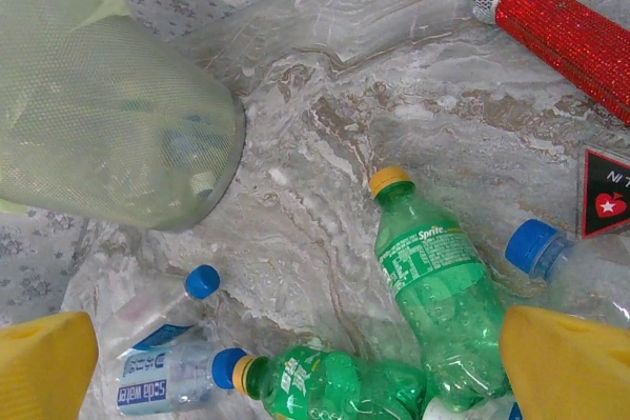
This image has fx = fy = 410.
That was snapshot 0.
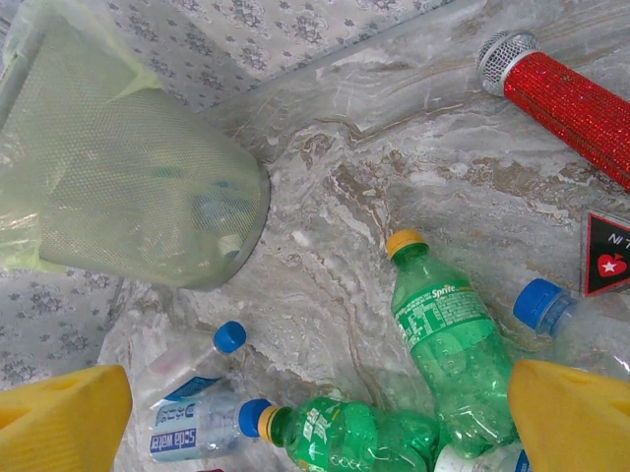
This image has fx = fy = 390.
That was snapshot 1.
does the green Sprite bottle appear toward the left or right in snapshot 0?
right
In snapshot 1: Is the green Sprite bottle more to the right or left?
right
